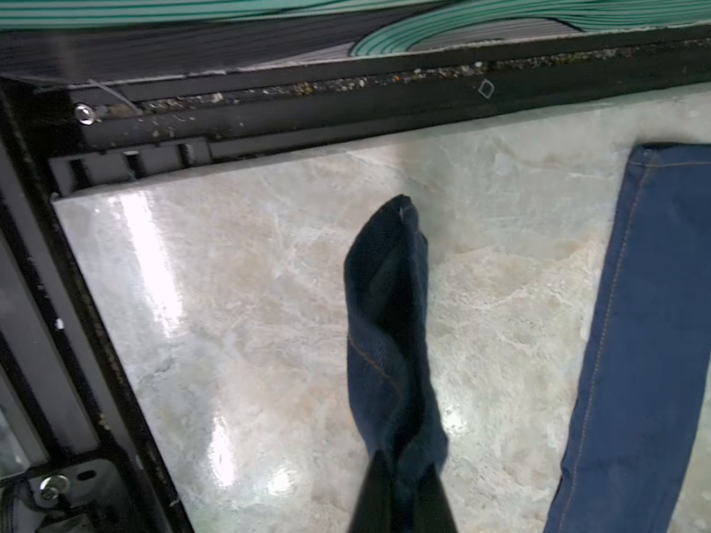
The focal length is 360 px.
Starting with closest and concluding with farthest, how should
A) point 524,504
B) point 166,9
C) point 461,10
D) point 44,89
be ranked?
point 166,9 < point 461,10 < point 44,89 < point 524,504

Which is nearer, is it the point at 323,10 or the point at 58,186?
the point at 323,10

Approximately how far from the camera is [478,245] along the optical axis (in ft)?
0.895

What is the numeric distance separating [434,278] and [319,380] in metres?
0.113

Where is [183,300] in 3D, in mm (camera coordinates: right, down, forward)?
(-109, 20, 250)

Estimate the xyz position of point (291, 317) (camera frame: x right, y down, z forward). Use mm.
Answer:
(-44, 34, 265)

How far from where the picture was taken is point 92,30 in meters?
0.170

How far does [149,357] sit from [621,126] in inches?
14.97

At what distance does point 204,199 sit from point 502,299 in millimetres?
231

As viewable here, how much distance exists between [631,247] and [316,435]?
1.018ft

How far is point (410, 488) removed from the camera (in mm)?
78

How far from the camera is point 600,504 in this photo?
39.3cm

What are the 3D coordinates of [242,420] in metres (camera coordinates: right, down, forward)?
(-0.081, 0.106, 0.282)

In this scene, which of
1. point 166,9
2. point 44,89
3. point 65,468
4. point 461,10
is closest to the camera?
point 166,9

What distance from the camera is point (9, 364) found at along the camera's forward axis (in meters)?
0.245

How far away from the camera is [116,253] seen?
0.235 m

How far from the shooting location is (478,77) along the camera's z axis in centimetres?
27.1

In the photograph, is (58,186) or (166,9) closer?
(166,9)

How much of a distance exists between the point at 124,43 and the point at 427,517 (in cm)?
22.4

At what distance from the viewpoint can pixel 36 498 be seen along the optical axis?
0.851ft

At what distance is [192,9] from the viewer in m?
0.161

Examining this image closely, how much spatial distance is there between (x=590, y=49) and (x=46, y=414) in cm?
47.1

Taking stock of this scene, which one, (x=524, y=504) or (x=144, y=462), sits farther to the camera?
(x=524, y=504)
